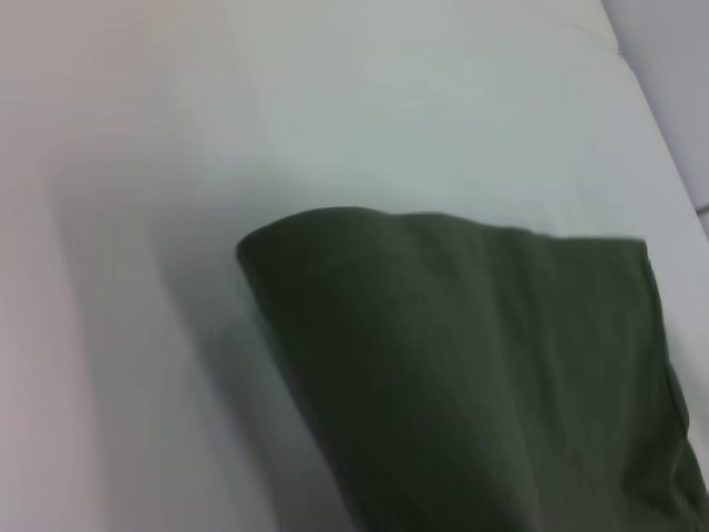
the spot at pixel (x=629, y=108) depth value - 655 mm.
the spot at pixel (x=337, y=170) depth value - 285 mm.
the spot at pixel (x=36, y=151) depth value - 190 mm.
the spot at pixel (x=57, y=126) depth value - 197 mm.
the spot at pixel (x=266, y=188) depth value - 250 mm.
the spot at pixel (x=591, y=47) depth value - 639 mm.
